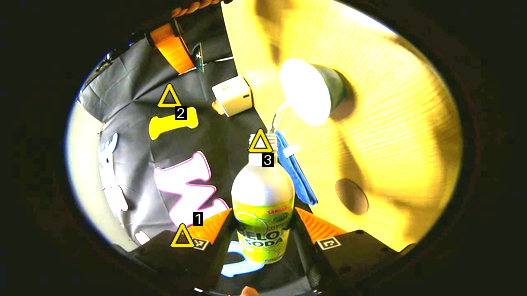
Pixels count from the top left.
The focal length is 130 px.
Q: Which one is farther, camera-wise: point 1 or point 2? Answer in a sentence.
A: Point 2 lies farther out.
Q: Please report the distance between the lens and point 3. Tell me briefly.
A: Estimated at 10.5 cm.
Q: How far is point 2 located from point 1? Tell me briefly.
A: Roughly 82.1 cm in a straight line.
